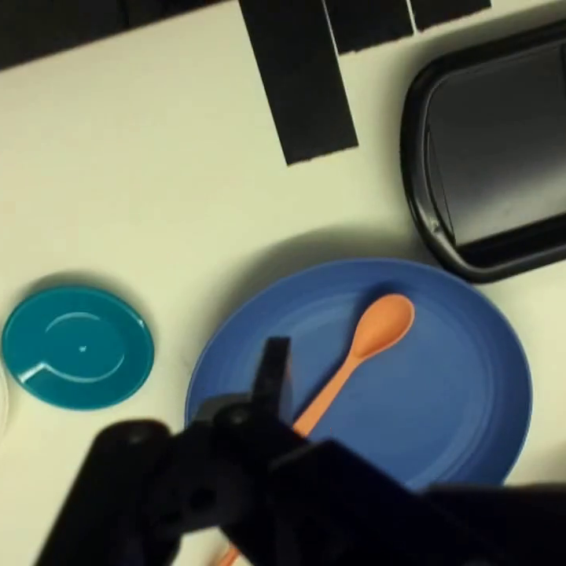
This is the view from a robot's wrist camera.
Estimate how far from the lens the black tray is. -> 397 mm
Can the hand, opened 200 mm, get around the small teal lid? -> yes
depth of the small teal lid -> 402 mm
